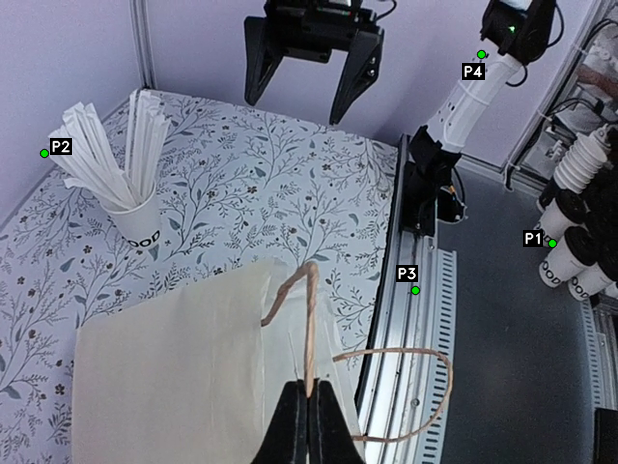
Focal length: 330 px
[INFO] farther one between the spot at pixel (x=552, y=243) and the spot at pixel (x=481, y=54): spot at pixel (x=552, y=243)
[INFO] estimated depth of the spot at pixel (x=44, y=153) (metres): 0.554
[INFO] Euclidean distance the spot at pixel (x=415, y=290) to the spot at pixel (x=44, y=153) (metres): 0.796
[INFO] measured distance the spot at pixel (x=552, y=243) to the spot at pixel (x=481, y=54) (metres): 0.446
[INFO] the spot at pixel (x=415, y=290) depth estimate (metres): 0.504
